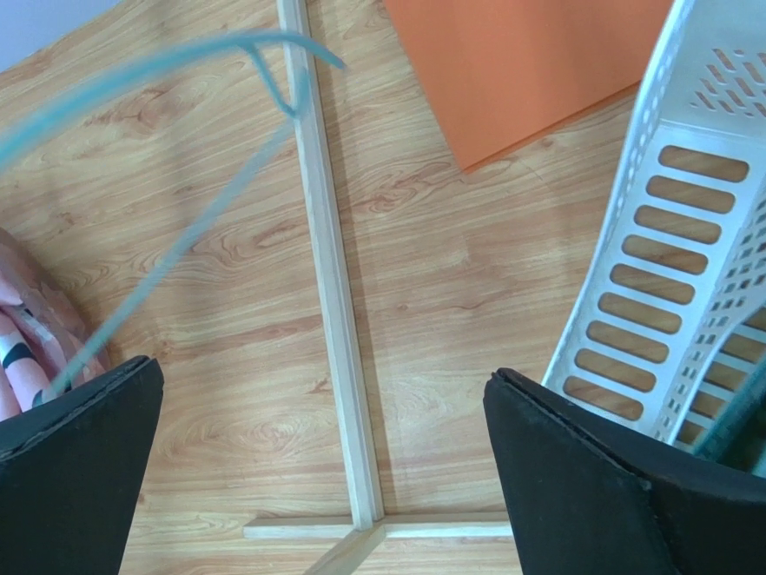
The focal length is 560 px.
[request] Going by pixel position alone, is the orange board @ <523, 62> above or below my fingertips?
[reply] above
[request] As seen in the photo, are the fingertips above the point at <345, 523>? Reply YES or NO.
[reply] YES
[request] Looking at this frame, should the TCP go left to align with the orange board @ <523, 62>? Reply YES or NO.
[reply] NO
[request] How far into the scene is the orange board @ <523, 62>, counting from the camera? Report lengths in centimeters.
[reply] 45.6
